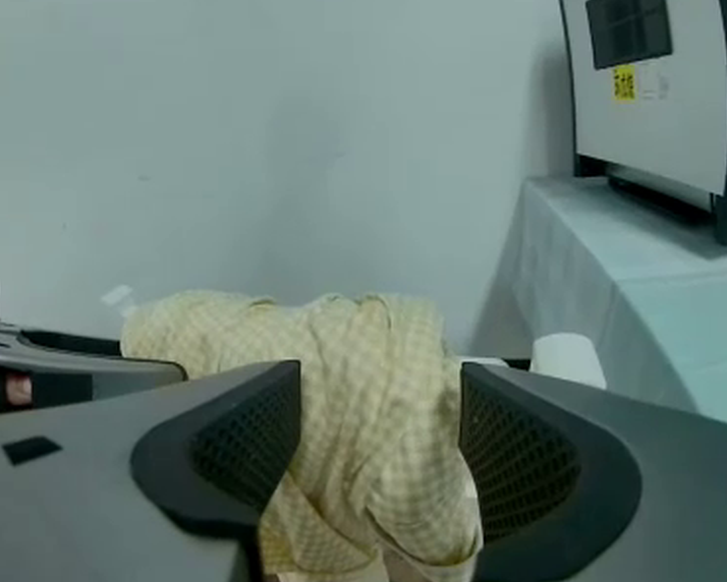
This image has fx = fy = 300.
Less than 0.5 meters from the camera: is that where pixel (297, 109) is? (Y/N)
N

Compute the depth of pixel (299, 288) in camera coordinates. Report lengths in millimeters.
The depth is 1141 millimeters.

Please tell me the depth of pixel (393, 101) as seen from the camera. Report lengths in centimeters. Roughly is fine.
70 centimeters or so.

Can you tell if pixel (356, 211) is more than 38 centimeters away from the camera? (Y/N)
Y

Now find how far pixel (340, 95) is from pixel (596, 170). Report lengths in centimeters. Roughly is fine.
I'd say 70 centimeters.

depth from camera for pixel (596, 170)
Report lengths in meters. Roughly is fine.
Looks like 0.50 meters.

